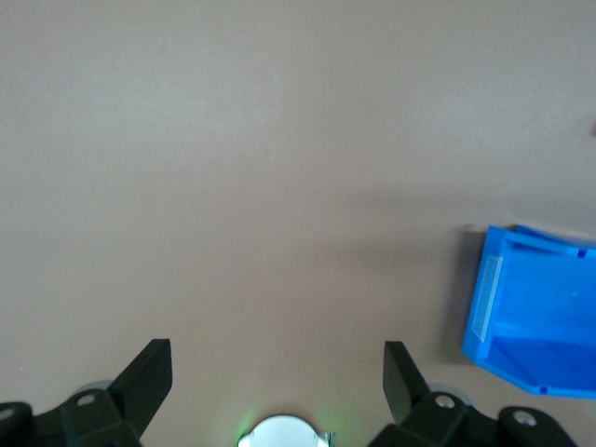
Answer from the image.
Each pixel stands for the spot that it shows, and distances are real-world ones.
Prompt: Report the point-to-point distance between the point at (332, 164) and the point at (488, 418). A rough figure will do. Use a full sentence.
Response: Going straight from the point at (332, 164) to the point at (488, 418) covers 55 cm.

Prompt: how far behind the point at (488, 418), depth-wise, is the point at (272, 277)? A rough figure will do. Use a full sentence.
Response: In this image, the point at (272, 277) is behind the point at (488, 418) by roughly 56 cm.

Prompt: Estimate the camera's range to the point at (351, 150). A rough figure will do. Use a full sentence.
Response: The point at (351, 150) lies at roughly 62 cm from the camera.

Prompt: Distance of the point at (566, 346) relative to the point at (351, 150)? A rough figure will do. Use a full sentence.
Response: From the point at (351, 150) to the point at (566, 346) it is 56 cm.

Prompt: Please compute the straight-line distance between the point at (275, 398) and the point at (239, 321). A rough figure will do. Use a full sentence.
Response: The actual distance between the point at (275, 398) and the point at (239, 321) is close to 18 cm.

Prompt: What depth does the camera see the point at (332, 164) at? A rough figure will do. Use a full sentence.
Response: The depth of the point at (332, 164) is 63 cm.

Prompt: What depth does the camera see the point at (239, 321) at? A rough figure will do. Use a full sentence.
Response: The camera depth at the point at (239, 321) is 68 cm.

Prompt: From this vantage point, how far off is the point at (275, 398)? A rough figure will do. Use a full sentence.
Response: The point at (275, 398) is at a depth of 72 cm.

